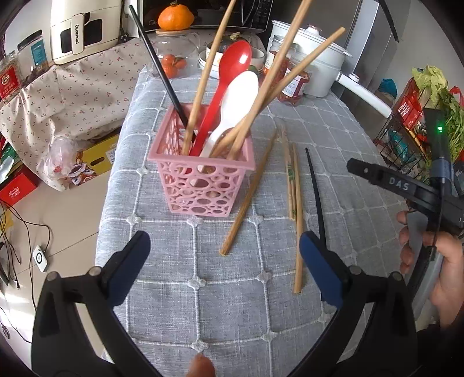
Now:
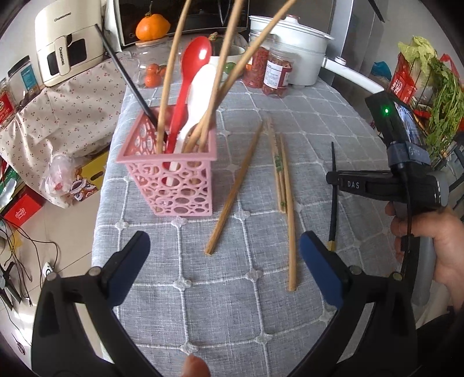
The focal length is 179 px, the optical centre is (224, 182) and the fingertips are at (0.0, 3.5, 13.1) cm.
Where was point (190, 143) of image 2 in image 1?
[220, 146]
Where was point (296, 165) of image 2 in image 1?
[306, 176]
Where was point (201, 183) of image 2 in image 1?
[230, 187]
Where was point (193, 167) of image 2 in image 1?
[227, 173]
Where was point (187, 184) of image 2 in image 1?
[215, 187]
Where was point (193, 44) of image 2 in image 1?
[234, 47]
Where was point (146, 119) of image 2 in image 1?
[175, 114]
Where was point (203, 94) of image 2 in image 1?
[242, 100]
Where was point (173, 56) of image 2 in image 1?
[213, 56]
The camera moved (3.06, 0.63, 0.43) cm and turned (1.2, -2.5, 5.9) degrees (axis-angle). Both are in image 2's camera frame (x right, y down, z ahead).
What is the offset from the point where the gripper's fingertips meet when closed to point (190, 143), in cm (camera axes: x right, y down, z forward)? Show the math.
Match in image 1: (220, 146)
Lens distortion: small
Without the rotation = (220, 146) rotated by (-1.2, 2.5, -5.9) degrees = (224, 150)
Parallax in x = 224 − 190 = 34 px
Pixels from centre = 224 − 224 = 0 px
Depth = (focal length × move right − pixels from centre × move ahead) ÷ parallax = (179 × 3.06 − 0 × 0.43) ÷ 34 = (547.74 − 0) ÷ 34 = 547.74 ÷ 34 = 16.1 cm
Right of the camera ≈ -3.2 cm
Down from the camera ≈ -3.7 cm
From the fingertips = (right, down, depth) − fingertips = (-3.2, -3.7, 16.1) − (0.0, 3.5, 13.1) = (-3.2, -7.2, 3.0) cm
Is that point where the fingertips would close? no
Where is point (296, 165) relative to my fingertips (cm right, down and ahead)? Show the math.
Match in image 1: (306, 176)
Lens distortion: too large to triangulate
Depth ≈ 24.7 cm
Right of the camera ≈ 10.6 cm
Down from the camera ≈ -2.5 cm
From the fingertips = (right, down, depth) − fingertips = (10.6, -2.5, 24.7) − (0.0, 3.5, 13.1) = (10.6, -6.0, 11.6) cm
Is that point where the fingertips would close? no
